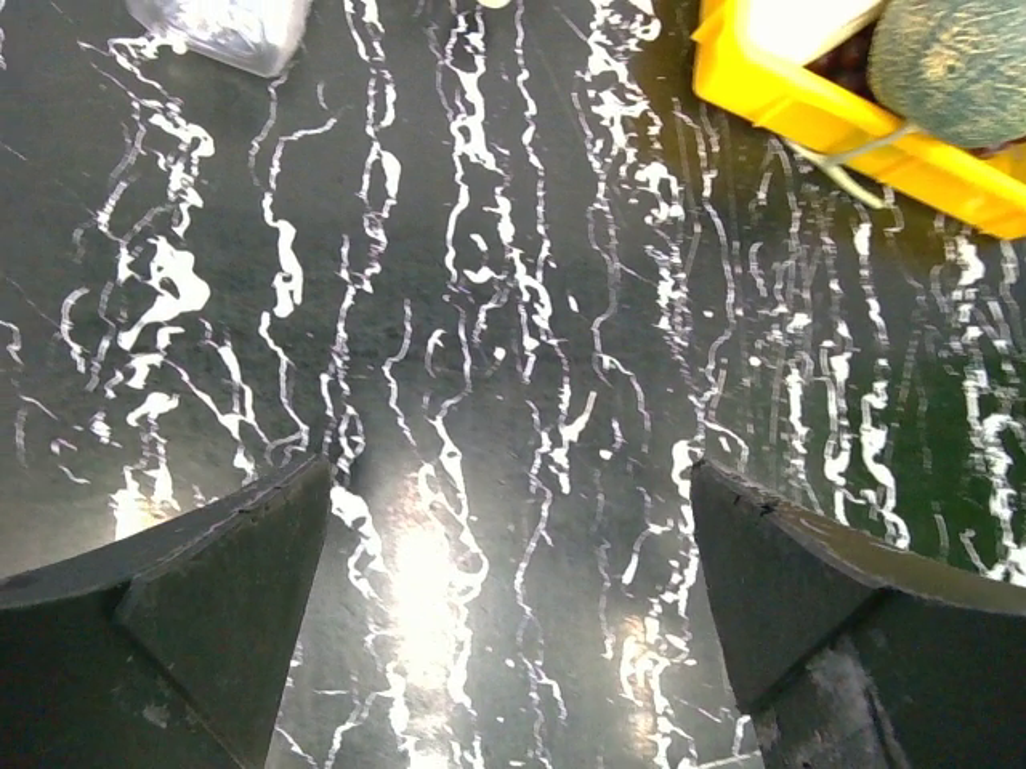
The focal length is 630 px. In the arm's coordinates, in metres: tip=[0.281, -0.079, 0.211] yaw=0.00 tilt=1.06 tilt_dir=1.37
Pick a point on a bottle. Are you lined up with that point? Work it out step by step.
Bottle: pixel (254, 36)
Where the gripper would land if lowered straight down: (381, 482)
Offset right in the picture: about -0.082 m
Offset up in the picture: about 0.232 m
Picture right, in the arm's axes = (cos(yaw), sin(yaw)) = (cos(0.00), sin(0.00)) = (1.000, 0.000)
Picture up, in the arm's axes = (-sin(yaw), cos(yaw)) = (0.000, 1.000)
Move = offset right * picture right + offset up * picture up = -0.082 * (1.000, 0.000) + 0.232 * (0.000, 1.000) = (-0.082, 0.232) m
New position = tip + move = (0.281, -0.079) + (-0.082, 0.232) = (0.199, 0.153) m
Distance to move = sqrt((-0.082)^2 + 0.232^2) = 0.246 m
Lined up (within 0.02 m)? 0.246 >= 0.02, so no
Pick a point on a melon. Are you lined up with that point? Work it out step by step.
Melon: pixel (946, 56)
Where the gripper would land if lowered straight down: (381, 482)
Offset right in the picture: about 0.283 m
Offset up in the picture: about 0.241 m
Picture right, in the arm's axes = (cos(yaw), sin(yaw)) = (cos(0.00), sin(0.00)) = (1.000, 0.000)
Picture up, in the arm's axes = (-sin(yaw), cos(yaw)) = (0.000, 1.000)
Move = offset right * picture right + offset up * picture up = 0.283 * (1.000, 0.000) + 0.241 * (0.000, 1.000) = (0.283, 0.241) m
New position = tip + move = (0.281, -0.079) + (0.283, 0.241) = (0.564, 0.162) m
Distance to move = sqrt(0.283^2 + 0.241^2) = 0.372 m
Lined up (within 0.02 m)? 0.372 >= 0.02, so no
